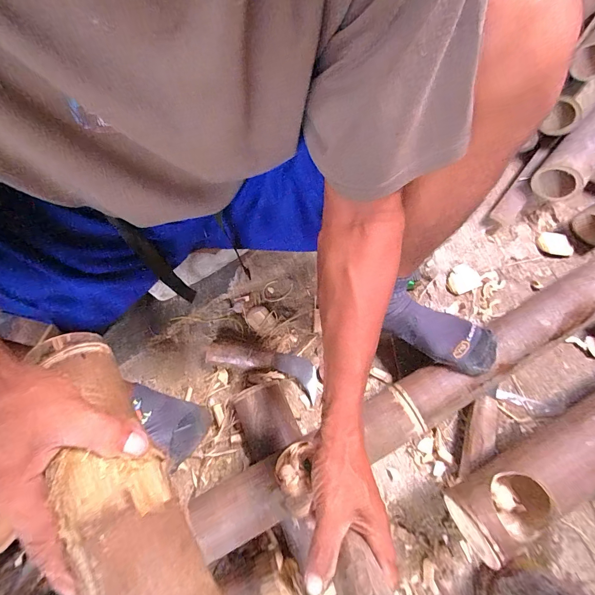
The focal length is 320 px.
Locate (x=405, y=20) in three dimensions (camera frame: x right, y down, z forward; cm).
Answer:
(6.0, -15.4, 17.1)

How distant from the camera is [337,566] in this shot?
28.1 cm

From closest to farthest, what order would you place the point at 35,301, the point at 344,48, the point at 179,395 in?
the point at 344,48
the point at 35,301
the point at 179,395

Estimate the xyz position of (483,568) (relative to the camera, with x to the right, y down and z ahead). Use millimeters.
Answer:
(245, 355, 450)

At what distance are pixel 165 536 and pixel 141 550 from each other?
0.56 inches

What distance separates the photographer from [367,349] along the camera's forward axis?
1.088 ft

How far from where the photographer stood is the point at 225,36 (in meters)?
0.165

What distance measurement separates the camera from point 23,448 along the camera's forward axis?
22.0cm

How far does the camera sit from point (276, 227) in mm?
448

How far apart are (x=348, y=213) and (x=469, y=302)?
39.4cm

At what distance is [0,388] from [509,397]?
2.101 feet

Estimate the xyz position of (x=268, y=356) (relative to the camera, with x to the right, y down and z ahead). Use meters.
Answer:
(-0.050, 0.099, 0.563)

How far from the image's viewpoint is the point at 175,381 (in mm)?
586

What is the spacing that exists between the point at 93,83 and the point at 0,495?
255 millimetres

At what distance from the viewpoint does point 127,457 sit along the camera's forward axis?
0.784 ft

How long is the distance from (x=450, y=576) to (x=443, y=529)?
0.053 metres

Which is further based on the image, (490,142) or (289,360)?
(289,360)

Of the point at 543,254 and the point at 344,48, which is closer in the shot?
the point at 344,48

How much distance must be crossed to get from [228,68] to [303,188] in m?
0.219

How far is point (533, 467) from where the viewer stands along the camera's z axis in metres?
0.405

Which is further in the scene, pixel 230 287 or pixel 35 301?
pixel 230 287

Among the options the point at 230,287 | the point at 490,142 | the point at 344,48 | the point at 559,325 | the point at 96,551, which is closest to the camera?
the point at 344,48

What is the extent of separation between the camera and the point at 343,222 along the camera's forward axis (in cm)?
32.3
